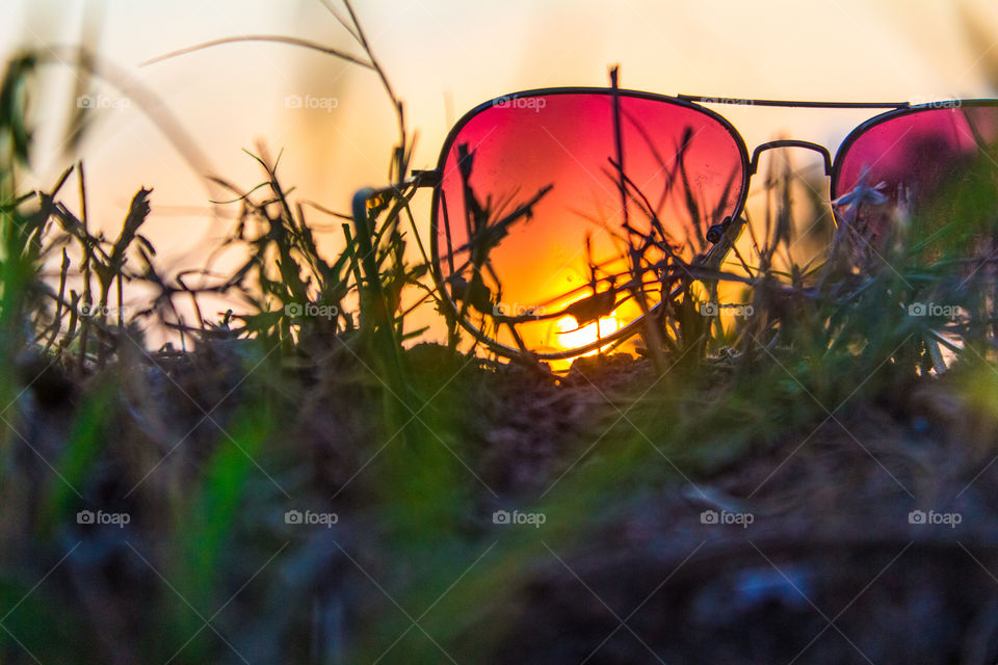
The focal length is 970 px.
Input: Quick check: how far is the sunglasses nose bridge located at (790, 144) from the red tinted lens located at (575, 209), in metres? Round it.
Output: 0.05 m.
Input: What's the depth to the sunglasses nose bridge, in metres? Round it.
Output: 0.19 m.
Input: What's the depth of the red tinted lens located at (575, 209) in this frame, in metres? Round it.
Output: 0.17 m.
